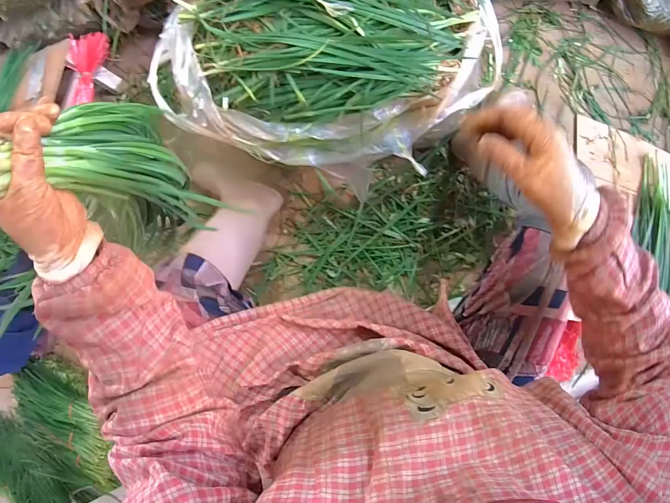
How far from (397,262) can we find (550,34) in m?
0.85

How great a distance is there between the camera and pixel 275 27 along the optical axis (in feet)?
1.63

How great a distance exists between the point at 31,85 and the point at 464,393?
1.18m

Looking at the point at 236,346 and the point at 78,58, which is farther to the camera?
the point at 78,58

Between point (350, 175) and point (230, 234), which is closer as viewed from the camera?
point (230, 234)

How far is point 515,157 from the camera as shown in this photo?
249 millimetres

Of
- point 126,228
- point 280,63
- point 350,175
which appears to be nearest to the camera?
point 126,228

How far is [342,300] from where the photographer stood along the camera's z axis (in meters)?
0.54

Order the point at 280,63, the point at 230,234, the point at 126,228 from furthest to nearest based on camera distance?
the point at 230,234 > the point at 280,63 > the point at 126,228

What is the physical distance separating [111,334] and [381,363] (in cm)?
27.7

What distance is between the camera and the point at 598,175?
48.1 centimetres

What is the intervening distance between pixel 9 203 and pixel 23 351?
0.99 metres

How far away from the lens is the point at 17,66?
0.67 metres

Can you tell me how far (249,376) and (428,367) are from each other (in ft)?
0.73

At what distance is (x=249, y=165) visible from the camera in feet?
2.88

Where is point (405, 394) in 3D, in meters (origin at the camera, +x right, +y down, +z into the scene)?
(0.064, 0.124, 0.291)

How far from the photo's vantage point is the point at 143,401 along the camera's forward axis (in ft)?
0.76

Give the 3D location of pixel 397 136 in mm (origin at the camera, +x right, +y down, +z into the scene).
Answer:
(108, -185, 567)

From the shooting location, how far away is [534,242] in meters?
0.41

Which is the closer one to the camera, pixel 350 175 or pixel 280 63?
pixel 280 63

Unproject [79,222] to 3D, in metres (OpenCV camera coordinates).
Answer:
(-0.179, -0.017, 0.206)

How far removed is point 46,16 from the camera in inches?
25.22

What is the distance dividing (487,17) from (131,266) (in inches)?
26.39
